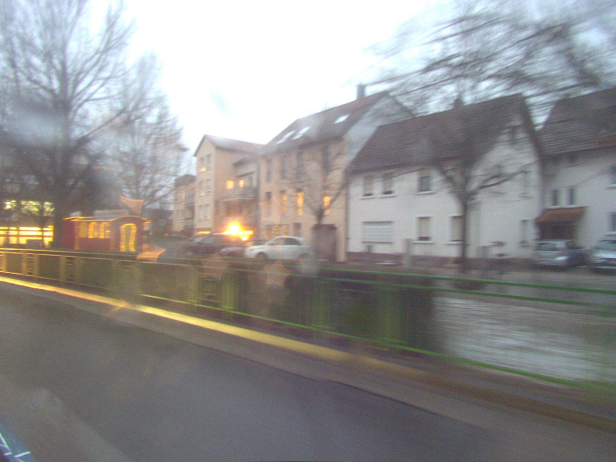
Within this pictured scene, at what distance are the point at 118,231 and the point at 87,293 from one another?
826cm

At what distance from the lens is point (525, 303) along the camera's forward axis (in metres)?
8.60

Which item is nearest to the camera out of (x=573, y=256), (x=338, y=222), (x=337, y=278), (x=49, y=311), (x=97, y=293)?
(x=337, y=278)

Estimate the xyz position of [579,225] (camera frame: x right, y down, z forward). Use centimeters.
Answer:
(1660, -32, 2407)

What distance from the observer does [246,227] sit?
39876 mm

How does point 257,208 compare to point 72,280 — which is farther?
point 257,208

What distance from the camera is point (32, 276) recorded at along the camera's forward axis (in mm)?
12214

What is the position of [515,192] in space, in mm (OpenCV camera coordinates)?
(12242, -2225, 23088)

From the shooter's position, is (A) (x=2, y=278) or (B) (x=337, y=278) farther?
(A) (x=2, y=278)

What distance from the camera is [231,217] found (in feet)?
128

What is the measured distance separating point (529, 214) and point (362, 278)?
2311cm

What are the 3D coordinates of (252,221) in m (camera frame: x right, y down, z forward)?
(-5.56, -0.95, 38.02)

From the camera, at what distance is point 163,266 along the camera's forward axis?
7.84 metres

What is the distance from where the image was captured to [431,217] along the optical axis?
2340 centimetres

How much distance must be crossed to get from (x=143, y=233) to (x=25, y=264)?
5.61m

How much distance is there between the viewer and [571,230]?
23202 mm

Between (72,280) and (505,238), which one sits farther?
(505,238)

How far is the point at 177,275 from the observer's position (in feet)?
24.8

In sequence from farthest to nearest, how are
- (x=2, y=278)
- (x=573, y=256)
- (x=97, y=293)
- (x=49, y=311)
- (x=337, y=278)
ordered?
(x=573, y=256), (x=2, y=278), (x=49, y=311), (x=97, y=293), (x=337, y=278)

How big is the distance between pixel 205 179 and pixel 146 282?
3617 cm

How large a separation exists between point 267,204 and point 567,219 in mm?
22084

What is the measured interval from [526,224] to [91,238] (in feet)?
79.6

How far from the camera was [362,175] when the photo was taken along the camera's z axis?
88.5ft
